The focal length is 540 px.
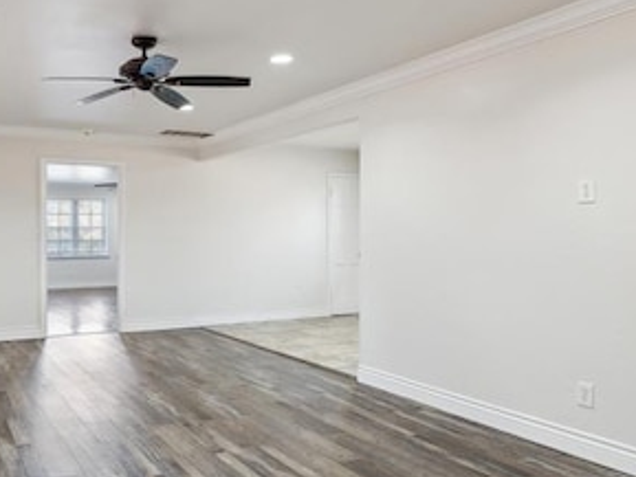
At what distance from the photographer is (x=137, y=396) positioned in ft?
13.0

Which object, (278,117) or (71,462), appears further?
(278,117)

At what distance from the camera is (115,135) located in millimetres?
6303

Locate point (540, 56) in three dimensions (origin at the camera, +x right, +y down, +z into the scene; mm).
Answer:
(1243, -1093, 3722)

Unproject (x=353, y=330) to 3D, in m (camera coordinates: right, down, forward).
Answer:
(0.34, 1.19, 7.26)

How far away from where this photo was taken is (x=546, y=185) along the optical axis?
146 inches

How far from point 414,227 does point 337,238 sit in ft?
12.7

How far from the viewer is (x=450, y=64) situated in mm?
4151

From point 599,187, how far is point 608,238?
284 mm

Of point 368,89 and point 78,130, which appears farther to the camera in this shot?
point 78,130

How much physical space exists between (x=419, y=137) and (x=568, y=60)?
1077mm

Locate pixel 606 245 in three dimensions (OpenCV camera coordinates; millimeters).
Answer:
(1480, 40, 3461)

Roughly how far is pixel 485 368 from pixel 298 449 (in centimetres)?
144

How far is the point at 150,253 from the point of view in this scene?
6.74 m

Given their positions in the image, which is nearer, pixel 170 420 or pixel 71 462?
pixel 71 462

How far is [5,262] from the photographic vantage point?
5662 millimetres

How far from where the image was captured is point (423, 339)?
436cm

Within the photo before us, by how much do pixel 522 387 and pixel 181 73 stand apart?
3224mm

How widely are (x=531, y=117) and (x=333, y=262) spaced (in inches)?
187

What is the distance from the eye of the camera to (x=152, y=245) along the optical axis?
675 cm

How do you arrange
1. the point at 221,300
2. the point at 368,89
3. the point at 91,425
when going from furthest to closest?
the point at 221,300, the point at 368,89, the point at 91,425

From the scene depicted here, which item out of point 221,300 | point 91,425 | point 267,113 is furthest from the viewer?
point 221,300

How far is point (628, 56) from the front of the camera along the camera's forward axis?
3382 mm
